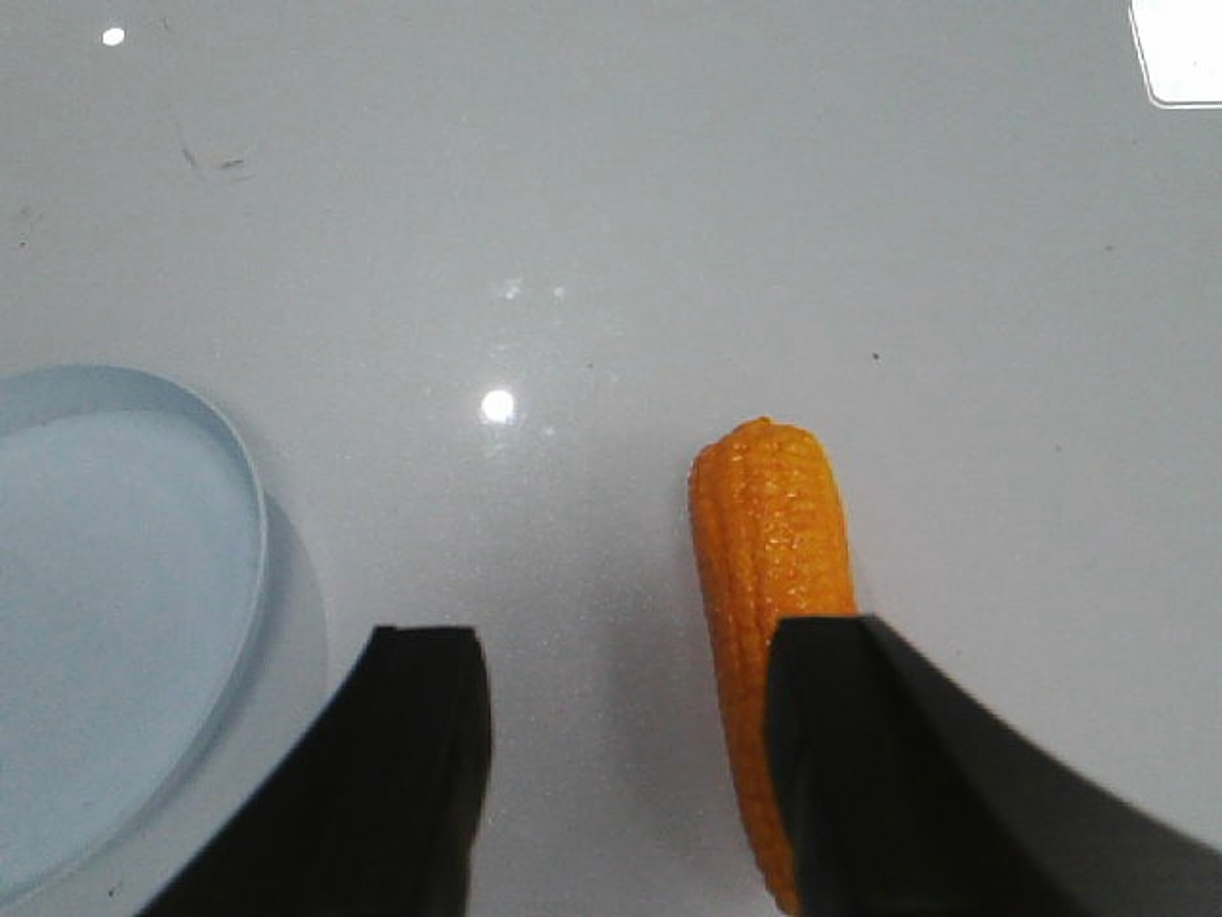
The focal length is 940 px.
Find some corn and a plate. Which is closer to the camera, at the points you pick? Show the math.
Corn: at (770, 539), depth ≈ 25.6 cm
Plate: at (134, 514), depth ≈ 33.0 cm
Comparison: 25.6 < 33.0
Closer to the camera: corn
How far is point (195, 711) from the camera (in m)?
0.295
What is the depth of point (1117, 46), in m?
0.385
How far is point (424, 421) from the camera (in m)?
0.336
